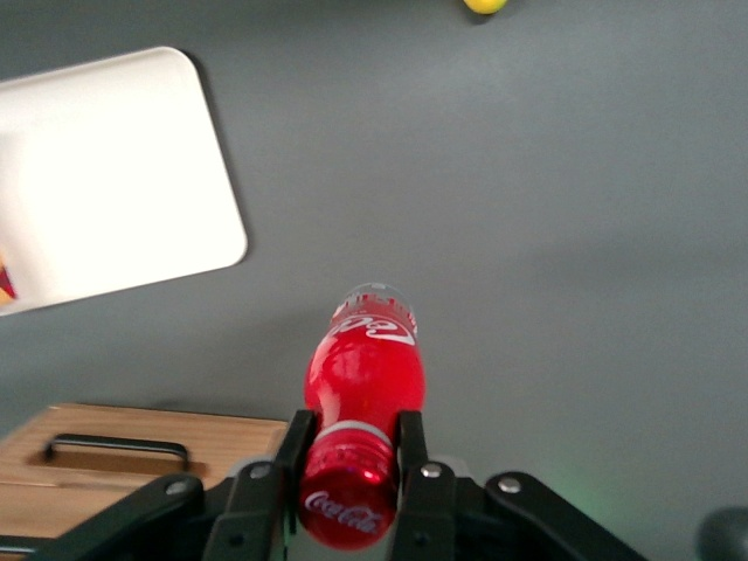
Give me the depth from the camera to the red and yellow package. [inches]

22.5

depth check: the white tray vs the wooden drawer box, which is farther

white tray

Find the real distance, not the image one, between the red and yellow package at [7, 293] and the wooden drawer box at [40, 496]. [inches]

10.3

